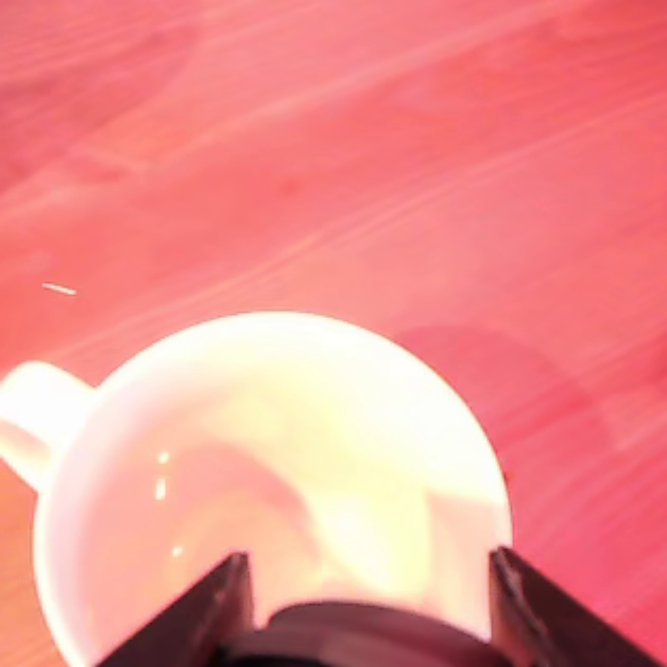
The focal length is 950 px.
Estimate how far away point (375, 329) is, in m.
0.28
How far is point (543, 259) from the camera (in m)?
0.29
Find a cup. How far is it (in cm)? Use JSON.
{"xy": [276, 435], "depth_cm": 19.8}
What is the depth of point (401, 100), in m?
0.32
